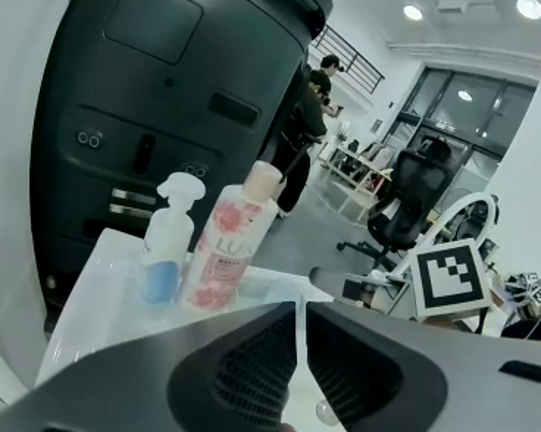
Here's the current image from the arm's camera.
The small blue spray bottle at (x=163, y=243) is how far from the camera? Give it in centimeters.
Around 22 cm.
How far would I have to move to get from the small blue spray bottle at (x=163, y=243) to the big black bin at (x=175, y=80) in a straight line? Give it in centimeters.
Around 32 cm.
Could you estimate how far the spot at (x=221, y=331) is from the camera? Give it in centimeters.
Around 8 cm.
